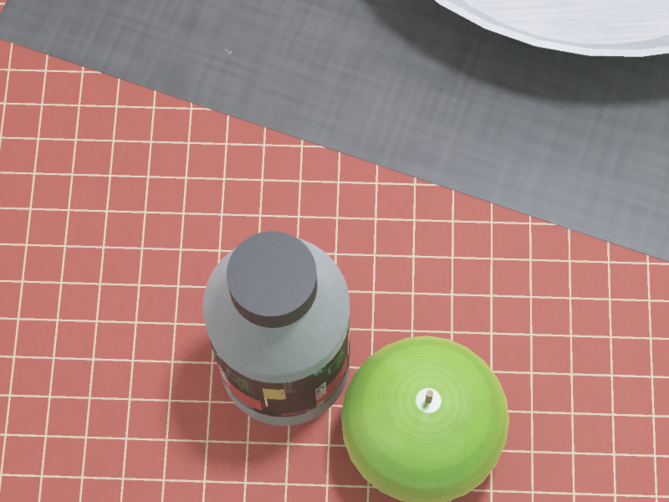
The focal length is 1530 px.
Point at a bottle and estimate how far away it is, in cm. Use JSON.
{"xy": [279, 328], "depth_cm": 51.5}
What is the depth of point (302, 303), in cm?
50.3
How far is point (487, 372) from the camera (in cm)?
56.0
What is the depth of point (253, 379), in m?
0.539
